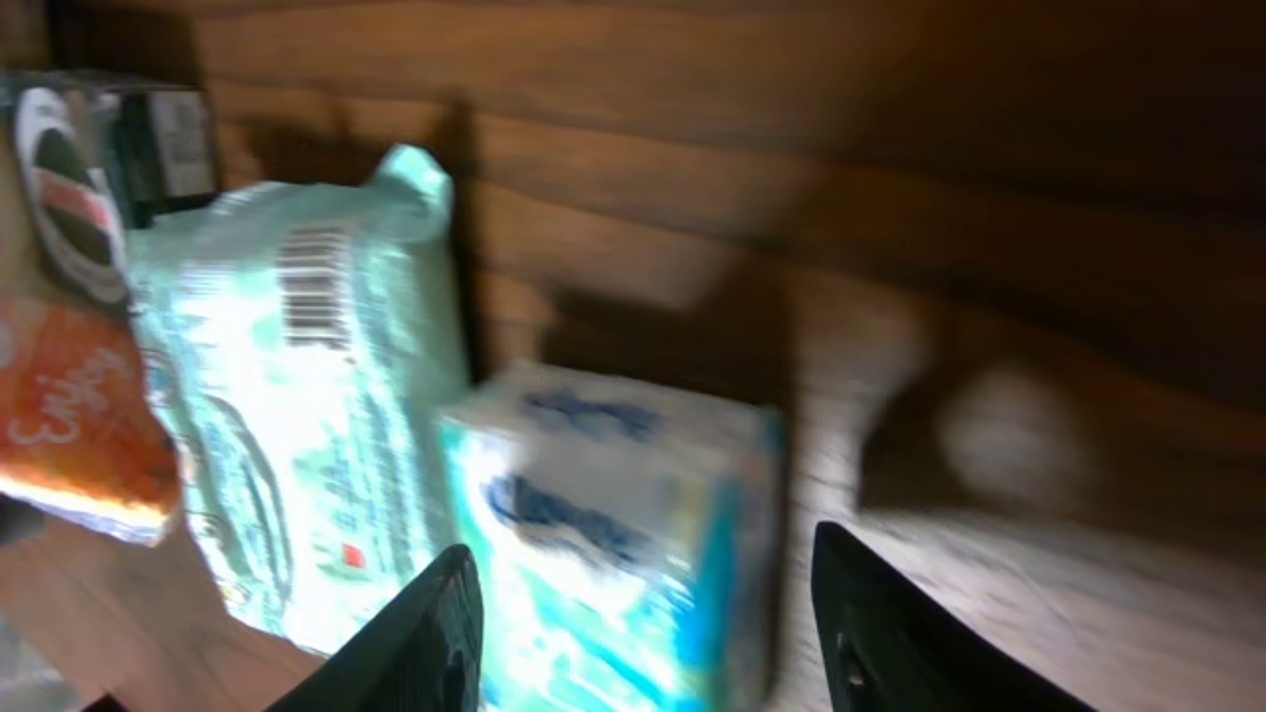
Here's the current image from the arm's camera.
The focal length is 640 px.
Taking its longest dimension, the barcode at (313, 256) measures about 2.1 cm.
